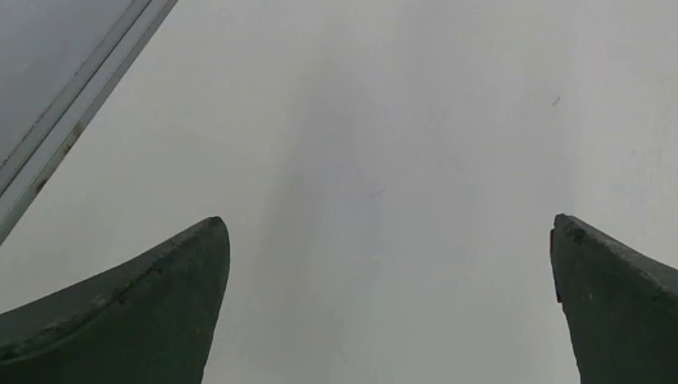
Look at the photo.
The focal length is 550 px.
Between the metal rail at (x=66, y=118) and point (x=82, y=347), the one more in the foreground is point (x=82, y=347).
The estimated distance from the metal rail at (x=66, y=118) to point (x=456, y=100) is 225 millimeters.
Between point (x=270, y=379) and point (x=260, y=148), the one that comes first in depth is point (x=270, y=379).
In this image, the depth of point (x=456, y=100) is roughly 299 millimeters.
